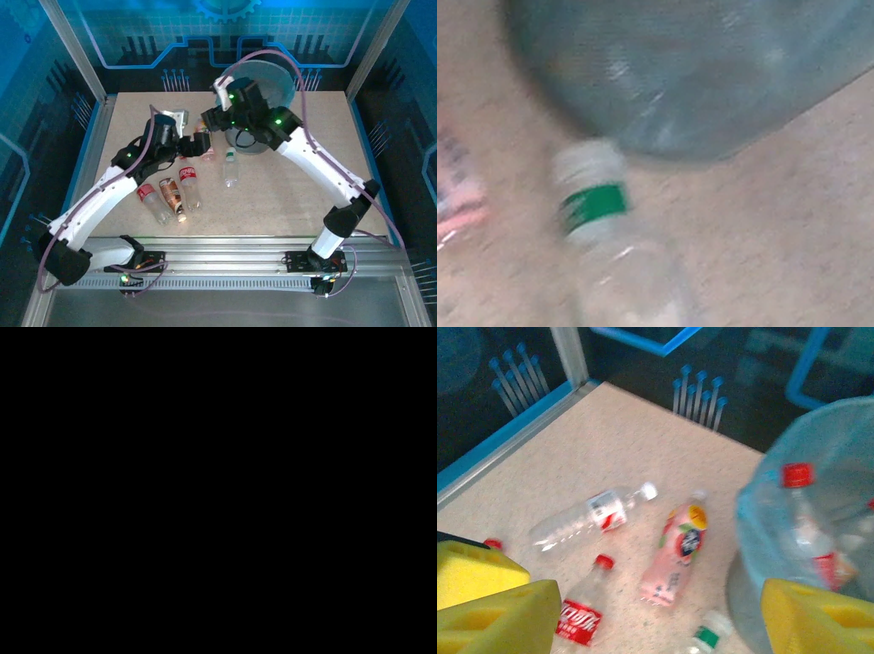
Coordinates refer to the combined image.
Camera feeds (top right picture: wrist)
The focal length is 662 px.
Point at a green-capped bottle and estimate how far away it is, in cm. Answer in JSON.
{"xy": [632, 310], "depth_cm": 32.7}
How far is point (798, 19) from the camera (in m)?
0.276
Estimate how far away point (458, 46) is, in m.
0.409
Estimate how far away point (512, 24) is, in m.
0.403
